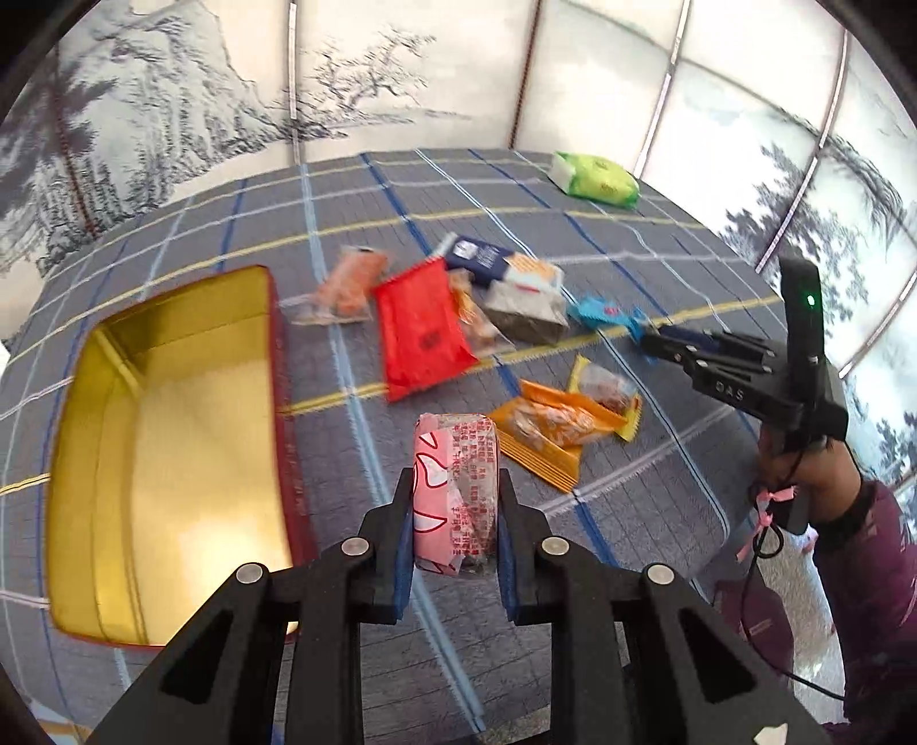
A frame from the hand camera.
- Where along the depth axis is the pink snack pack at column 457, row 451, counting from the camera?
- Depth: 10.4 centimetres.
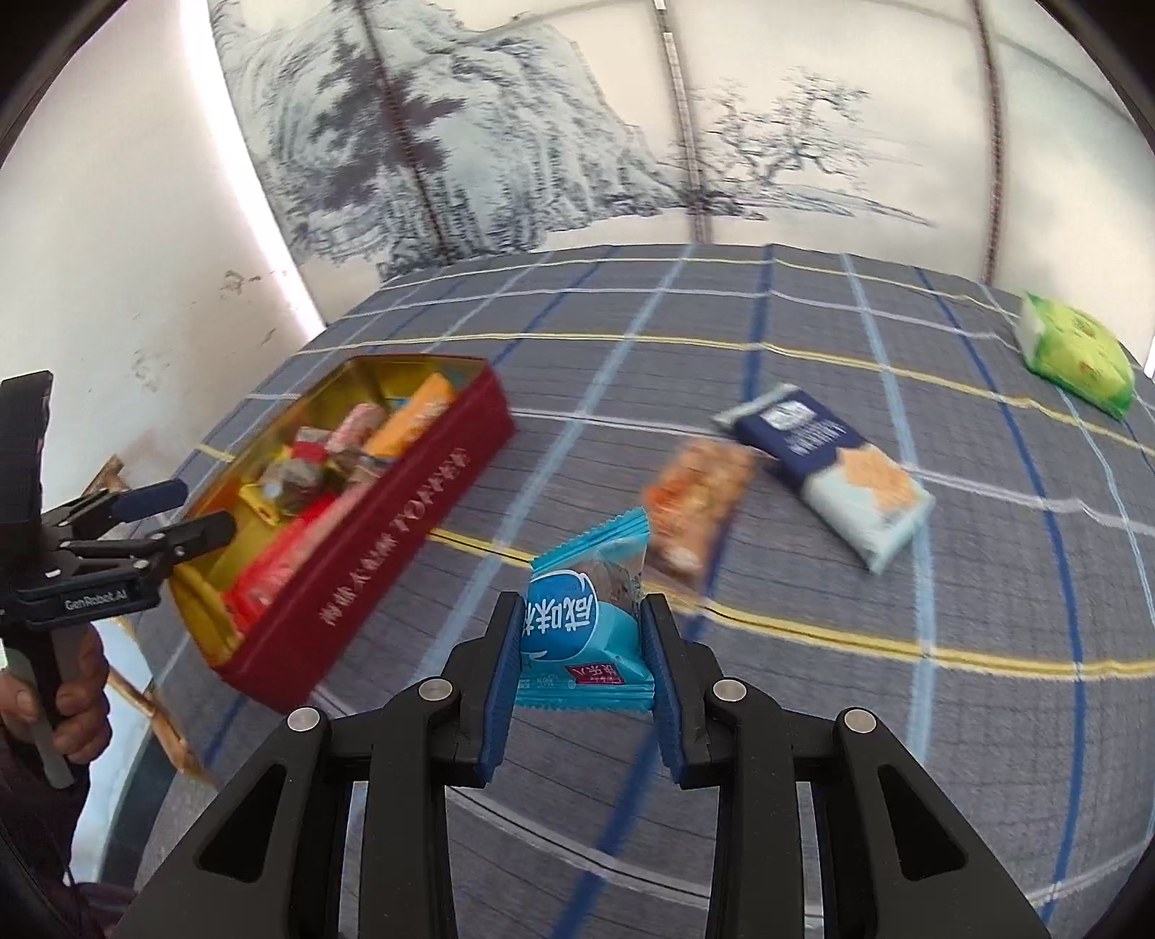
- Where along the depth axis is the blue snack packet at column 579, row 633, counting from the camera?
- Depth: 10.1 centimetres.
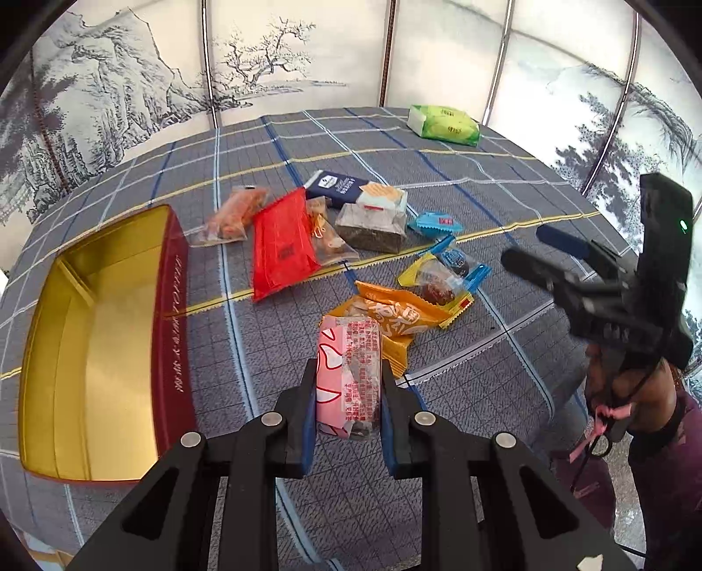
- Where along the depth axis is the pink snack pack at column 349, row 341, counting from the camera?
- Depth: 10.5 centimetres.
